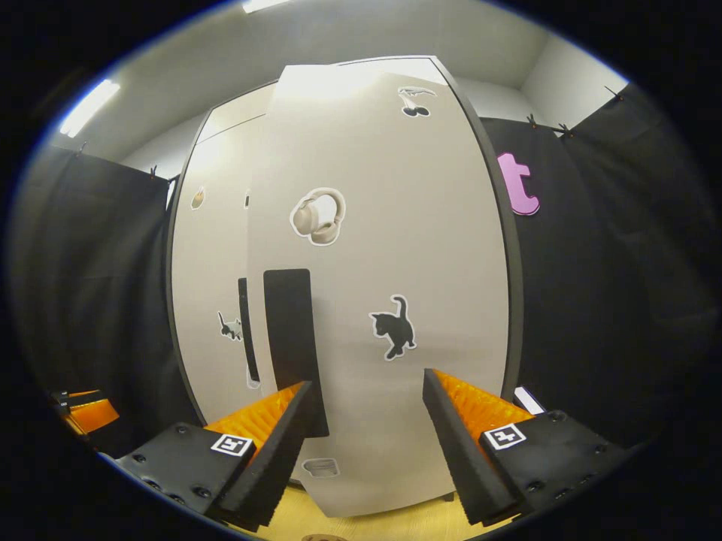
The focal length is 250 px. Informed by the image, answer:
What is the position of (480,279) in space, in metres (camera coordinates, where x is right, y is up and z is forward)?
(0.122, -0.010, 0.223)

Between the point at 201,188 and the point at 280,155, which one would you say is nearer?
the point at 280,155

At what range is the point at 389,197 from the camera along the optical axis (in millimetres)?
232

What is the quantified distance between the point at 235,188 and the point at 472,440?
41.8 centimetres

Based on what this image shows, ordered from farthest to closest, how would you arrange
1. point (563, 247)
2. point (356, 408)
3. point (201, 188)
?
1. point (563, 247)
2. point (201, 188)
3. point (356, 408)

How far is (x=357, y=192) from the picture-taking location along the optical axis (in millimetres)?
232

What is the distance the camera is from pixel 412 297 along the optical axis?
22.4 centimetres

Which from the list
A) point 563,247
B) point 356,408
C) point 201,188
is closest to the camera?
point 356,408

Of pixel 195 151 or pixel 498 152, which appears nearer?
pixel 195 151

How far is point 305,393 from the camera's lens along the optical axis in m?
0.133

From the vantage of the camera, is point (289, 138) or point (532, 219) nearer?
point (289, 138)

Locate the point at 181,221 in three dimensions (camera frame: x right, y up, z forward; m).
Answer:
(-0.337, 0.108, 0.351)

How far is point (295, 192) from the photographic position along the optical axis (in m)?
0.231

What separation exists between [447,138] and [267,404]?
1.104 feet

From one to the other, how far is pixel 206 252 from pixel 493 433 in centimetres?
41.6

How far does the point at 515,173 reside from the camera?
2.340 ft

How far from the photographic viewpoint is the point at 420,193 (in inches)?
9.12

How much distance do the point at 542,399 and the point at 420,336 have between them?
0.920m

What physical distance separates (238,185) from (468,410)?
409 millimetres

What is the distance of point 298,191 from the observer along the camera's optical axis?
0.231 metres

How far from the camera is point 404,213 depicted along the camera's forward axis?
0.230 metres

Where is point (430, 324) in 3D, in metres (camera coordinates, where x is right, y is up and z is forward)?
(0.068, -0.060, 0.222)

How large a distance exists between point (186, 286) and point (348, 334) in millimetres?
318
